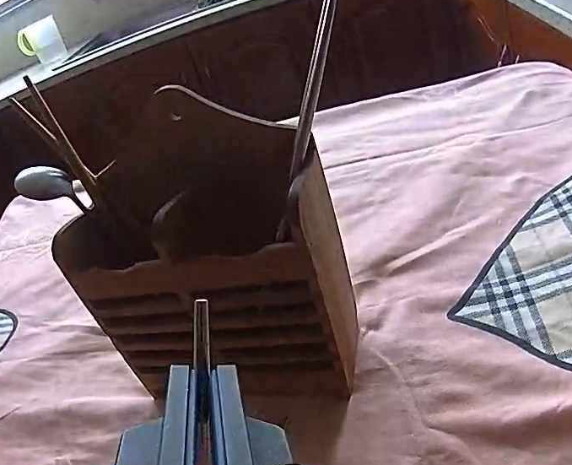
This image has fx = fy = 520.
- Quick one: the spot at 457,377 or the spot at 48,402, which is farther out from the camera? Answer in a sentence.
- The farther one is the spot at 48,402.
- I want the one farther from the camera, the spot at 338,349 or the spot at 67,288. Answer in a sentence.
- It would be the spot at 67,288.
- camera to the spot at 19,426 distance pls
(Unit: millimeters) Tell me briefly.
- About 338 millimetres from the camera.
